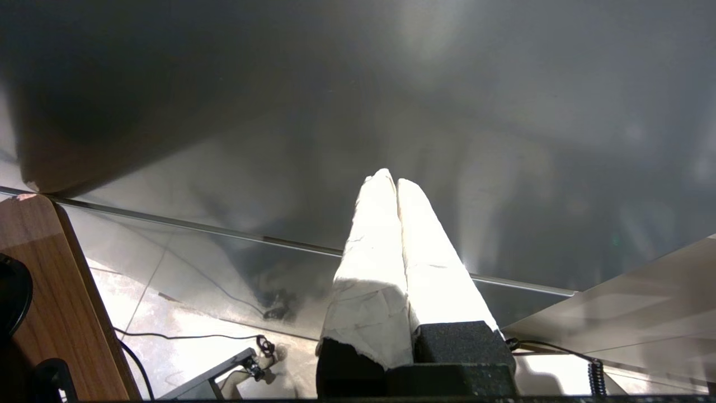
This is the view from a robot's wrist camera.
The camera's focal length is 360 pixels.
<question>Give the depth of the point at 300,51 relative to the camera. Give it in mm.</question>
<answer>Seen from the camera, the point at 300,51 lies at a depth of 132 mm.</answer>
